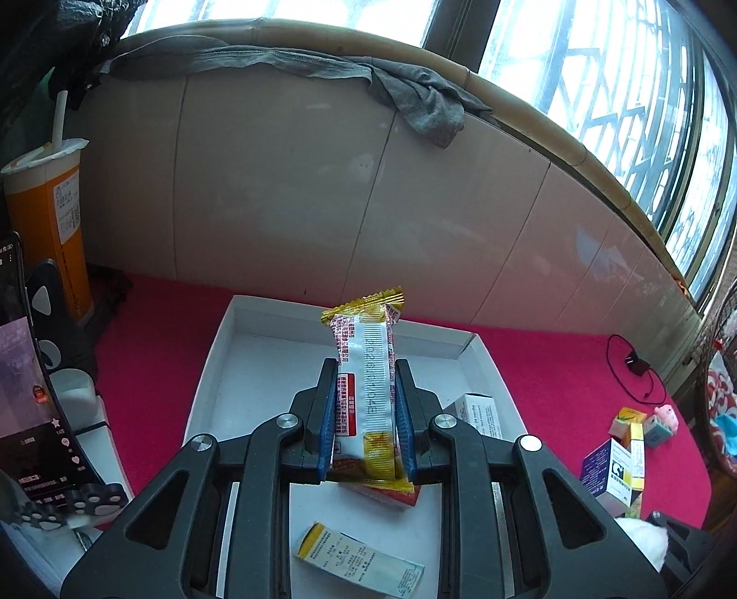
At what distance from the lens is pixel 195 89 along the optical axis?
163 millimetres

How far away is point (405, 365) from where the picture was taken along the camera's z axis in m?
0.112

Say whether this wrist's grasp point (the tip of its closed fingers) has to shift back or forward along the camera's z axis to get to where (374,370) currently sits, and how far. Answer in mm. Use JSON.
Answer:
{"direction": "back", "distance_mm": 26}

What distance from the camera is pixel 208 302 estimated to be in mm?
265

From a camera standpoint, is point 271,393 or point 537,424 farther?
point 537,424

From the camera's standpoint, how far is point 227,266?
0.279 m

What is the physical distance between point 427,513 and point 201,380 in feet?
0.602

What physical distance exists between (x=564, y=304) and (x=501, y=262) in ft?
0.662

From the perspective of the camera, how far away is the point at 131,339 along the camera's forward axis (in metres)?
0.194

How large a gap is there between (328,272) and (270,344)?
0.102 metres

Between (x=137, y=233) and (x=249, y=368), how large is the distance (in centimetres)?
20.1

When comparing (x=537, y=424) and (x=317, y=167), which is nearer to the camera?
(x=317, y=167)

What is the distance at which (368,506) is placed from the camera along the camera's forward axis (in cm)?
16.0

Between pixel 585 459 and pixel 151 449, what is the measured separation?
43.4cm

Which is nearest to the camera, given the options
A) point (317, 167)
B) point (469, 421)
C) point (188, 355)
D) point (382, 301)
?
point (382, 301)

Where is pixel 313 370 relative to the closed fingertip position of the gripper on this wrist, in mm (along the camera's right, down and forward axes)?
(-45, 26, 113)

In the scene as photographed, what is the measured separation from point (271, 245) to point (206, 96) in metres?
0.166

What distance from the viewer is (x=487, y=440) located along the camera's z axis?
0.248 feet

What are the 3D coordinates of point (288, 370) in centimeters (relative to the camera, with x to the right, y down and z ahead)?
(-6.6, 5.9, 23.4)

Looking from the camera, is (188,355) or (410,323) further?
(410,323)

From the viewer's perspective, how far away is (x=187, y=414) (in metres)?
0.170

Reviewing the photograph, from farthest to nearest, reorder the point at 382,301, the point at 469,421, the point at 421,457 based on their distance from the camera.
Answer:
the point at 469,421 → the point at 382,301 → the point at 421,457

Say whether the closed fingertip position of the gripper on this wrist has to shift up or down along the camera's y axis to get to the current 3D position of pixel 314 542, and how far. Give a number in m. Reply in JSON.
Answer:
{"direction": "down", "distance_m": 0.087}

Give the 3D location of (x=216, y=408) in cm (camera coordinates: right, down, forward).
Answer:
(-11.2, 8.0, 18.3)

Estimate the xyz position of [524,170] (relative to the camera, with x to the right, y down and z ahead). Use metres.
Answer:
(0.182, -0.150, 0.261)

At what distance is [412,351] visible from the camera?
0.963 feet

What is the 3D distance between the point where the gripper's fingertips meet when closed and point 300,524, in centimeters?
11.4
